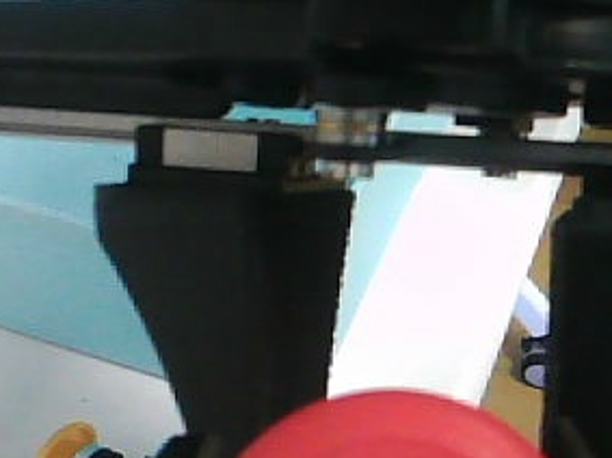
Which one's further back, the spot at pixel column 373, row 52 or the spot at pixel column 310, row 366? Reply in plain English. -> That's the spot at pixel column 310, row 366.
Which of the spot at pixel column 27, row 214 or the spot at pixel column 483, row 115 is the shorter distance from the camera? Reply in plain English. -> The spot at pixel column 483, row 115 is closest.
which one closer to camera, the spot at pixel column 128, row 312 or the spot at pixel column 416, row 139? Reply in plain English. -> That would be the spot at pixel column 416, row 139.
What's the depth to the spot at pixel column 221, row 102 (mm)? Reply in plain English. -> 137 mm, roughly.
If you measured straight from the spot at pixel column 483, row 115 to the spot at pixel column 27, row 214 with a ruler, what would you get (mm)? Reply in plain English. -> It comes to 301 mm.
Length of the straight line joining the spot at pixel column 310, row 366 and the spot at pixel column 416, row 139 (mm)? Reply in plain English. -> Close to 41 mm.
